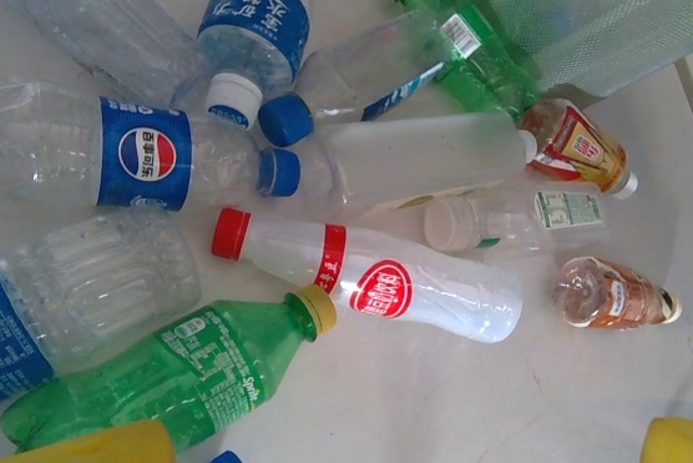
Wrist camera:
[request] If the robot grabbed the red-capped white bottle seen at (374, 272) when it meant to grab the crushed green bottle seen at (207, 368), did it err to the left or right?
[reply] right
[request] If you tore the picture into two strips with a vertical tear separating the crushed green bottle seen at (207, 368) from the red-capped white bottle seen at (374, 272), which strip would the red-capped white bottle seen at (374, 272) be on, the right or left strip?
[reply] right
